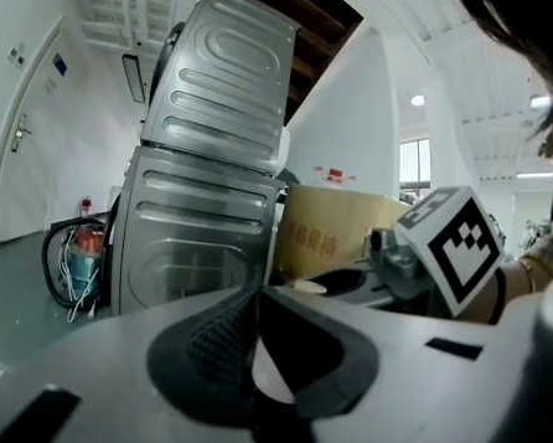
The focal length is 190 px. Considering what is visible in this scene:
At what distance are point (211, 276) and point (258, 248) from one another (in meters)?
0.184

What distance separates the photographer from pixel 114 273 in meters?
0.428

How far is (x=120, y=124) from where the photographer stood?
9.262 ft

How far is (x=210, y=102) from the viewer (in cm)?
50.5

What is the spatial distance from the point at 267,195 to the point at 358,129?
1.073 metres

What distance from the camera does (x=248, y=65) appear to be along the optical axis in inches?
21.46

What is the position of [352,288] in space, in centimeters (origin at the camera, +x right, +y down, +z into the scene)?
(6.1, 5.4, 14.4)

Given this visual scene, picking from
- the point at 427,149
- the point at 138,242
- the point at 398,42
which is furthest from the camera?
the point at 427,149

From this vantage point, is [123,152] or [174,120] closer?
[174,120]

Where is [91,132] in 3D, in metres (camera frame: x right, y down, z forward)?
(-3.114, -1.411, 2.049)

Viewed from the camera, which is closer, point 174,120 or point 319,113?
point 174,120

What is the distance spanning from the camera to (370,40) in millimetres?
1098

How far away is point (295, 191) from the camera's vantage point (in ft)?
3.151

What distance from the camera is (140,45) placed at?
1.255 metres

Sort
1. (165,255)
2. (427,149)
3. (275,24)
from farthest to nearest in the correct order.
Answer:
(427,149)
(275,24)
(165,255)

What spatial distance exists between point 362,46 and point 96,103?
3775 mm

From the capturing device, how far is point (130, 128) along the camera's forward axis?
323.3cm

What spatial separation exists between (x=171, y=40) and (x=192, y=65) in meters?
0.184

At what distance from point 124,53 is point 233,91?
230.6 cm

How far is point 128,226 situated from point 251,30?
2.817 feet

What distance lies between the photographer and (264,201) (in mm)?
653

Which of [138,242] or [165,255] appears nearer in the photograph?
[138,242]

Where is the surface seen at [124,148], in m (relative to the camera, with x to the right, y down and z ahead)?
(-3.503, -1.608, 3.302)
